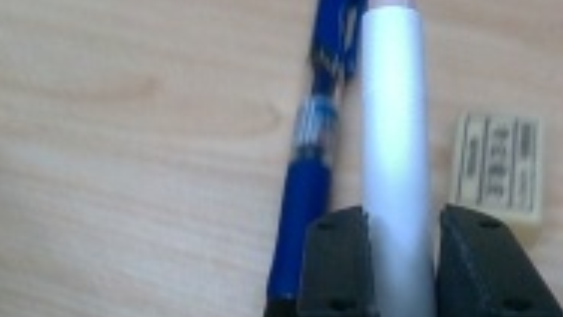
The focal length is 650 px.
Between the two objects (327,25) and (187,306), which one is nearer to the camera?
(187,306)

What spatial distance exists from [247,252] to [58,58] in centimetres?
10.0

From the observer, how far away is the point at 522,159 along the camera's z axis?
0.508 ft

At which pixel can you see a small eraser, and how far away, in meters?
(498, 162), 0.155 meters

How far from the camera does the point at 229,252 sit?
16.5 cm

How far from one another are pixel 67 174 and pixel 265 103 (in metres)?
0.059

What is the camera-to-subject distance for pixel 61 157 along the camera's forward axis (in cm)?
19.3

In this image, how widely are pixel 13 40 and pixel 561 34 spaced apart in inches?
6.91

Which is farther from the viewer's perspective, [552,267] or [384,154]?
[552,267]

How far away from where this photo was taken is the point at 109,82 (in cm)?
20.9

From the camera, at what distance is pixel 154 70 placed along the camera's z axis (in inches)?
8.27

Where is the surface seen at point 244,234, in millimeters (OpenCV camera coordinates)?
(-9, 20, 168)

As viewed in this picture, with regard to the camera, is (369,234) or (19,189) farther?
(19,189)

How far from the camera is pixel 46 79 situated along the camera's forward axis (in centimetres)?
21.4

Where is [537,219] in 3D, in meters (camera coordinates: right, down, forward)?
(0.059, 0.014, 0.145)

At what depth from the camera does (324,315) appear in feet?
0.237

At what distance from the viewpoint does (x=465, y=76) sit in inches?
7.51

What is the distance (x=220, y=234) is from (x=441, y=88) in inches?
3.02
